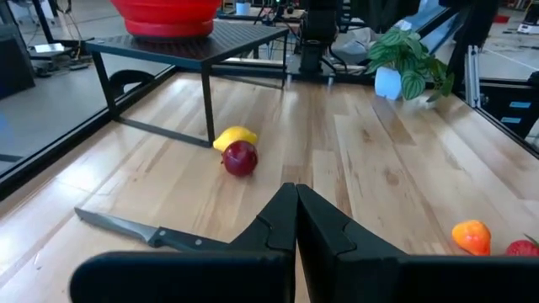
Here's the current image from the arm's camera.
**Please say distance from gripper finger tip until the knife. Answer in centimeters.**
21.1

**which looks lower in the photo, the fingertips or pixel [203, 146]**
the fingertips

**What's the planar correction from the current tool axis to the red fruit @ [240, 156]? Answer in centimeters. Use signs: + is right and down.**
[-5.1, 6.9]

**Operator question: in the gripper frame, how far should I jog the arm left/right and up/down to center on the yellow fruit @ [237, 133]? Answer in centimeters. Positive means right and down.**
[-6.2, 5.4]

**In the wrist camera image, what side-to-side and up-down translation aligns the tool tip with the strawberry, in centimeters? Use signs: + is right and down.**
[22.5, 11.4]

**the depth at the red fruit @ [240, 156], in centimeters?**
35.6

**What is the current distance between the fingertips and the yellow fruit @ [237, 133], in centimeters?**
30.4

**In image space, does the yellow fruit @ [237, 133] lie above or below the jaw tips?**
above

